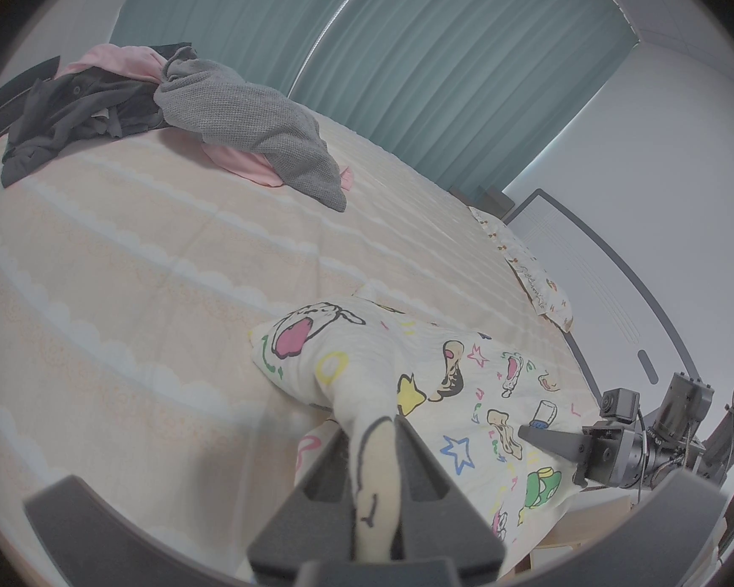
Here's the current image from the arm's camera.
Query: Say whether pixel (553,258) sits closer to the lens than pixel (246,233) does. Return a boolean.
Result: False
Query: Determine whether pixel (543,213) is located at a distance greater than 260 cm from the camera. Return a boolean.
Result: False
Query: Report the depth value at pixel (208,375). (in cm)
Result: 10
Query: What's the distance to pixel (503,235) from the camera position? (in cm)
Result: 93
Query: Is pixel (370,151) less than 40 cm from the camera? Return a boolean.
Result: False
